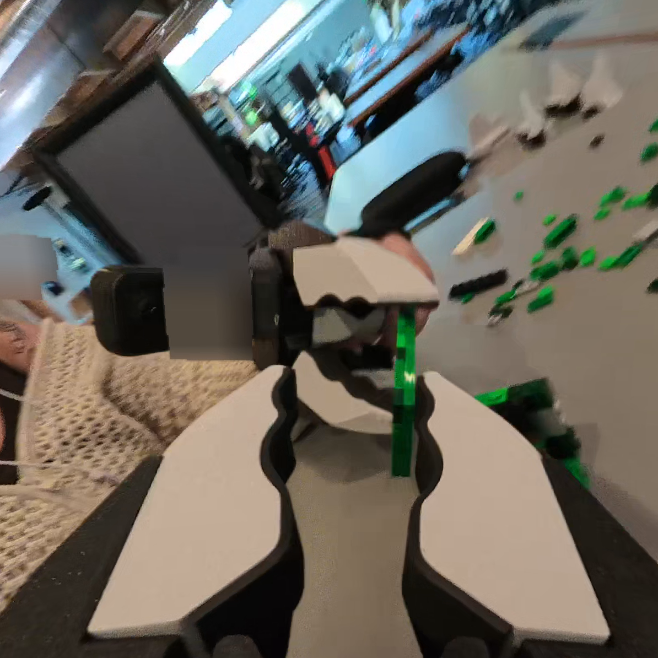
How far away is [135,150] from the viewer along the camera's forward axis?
78.1cm

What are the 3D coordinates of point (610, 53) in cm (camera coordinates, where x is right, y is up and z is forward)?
(43.1, 40.6, 73.8)

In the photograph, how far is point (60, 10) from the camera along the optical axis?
461.9 cm

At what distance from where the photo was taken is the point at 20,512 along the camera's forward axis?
27.6 cm

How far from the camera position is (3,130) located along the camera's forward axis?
501.2 cm

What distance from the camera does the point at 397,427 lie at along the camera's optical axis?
13.7 centimetres

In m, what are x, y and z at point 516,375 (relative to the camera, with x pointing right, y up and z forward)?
(0.117, -0.031, 0.269)

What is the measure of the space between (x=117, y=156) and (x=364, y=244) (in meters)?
0.710

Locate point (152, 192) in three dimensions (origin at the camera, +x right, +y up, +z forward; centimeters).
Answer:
(-28.3, 20.9, 79.2)

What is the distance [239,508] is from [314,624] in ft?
0.603

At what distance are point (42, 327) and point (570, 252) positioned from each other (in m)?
0.454

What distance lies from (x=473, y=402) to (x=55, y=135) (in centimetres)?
83.3

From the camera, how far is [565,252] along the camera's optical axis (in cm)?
33.6

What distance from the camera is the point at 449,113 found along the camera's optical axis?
115.3 cm

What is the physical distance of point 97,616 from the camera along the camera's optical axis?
0.058m

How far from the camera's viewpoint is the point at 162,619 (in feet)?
0.188
